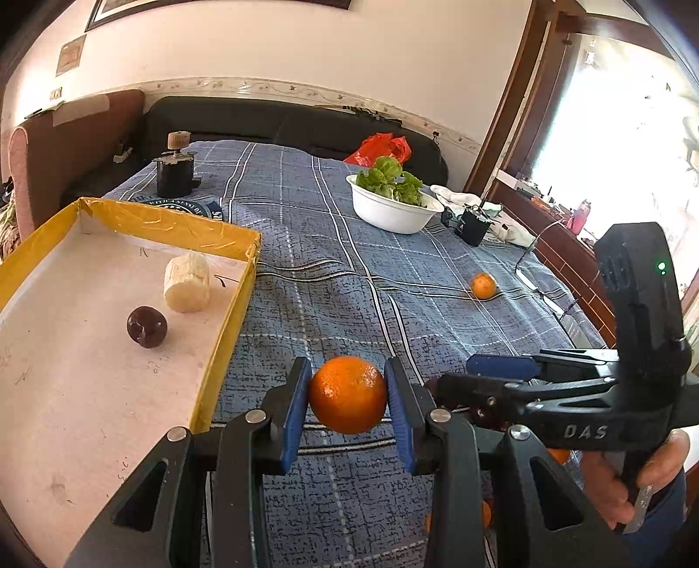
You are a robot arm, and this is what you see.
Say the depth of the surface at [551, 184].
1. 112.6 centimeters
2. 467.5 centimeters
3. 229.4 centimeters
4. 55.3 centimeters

1

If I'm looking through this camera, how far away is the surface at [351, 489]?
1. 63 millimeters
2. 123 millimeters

2

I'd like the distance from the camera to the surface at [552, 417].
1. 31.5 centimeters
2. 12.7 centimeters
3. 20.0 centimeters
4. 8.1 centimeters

4

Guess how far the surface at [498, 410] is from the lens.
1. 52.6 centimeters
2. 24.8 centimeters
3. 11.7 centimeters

3

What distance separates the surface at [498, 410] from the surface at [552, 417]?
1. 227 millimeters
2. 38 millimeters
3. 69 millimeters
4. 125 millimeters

2

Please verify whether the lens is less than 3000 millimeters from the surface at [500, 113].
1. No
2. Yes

2

